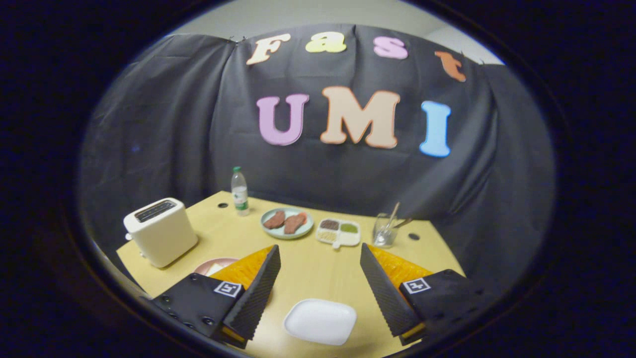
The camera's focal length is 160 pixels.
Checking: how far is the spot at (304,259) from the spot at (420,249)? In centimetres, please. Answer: 44.6 centimetres
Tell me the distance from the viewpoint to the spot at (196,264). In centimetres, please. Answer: About 32.2 centimetres.
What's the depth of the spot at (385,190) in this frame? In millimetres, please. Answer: Estimated at 736 millimetres.
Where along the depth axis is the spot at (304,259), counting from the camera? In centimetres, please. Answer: Roughly 45.1 centimetres.
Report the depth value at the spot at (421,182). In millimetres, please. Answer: 680 millimetres from the camera.
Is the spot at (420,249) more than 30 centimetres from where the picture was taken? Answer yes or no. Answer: yes
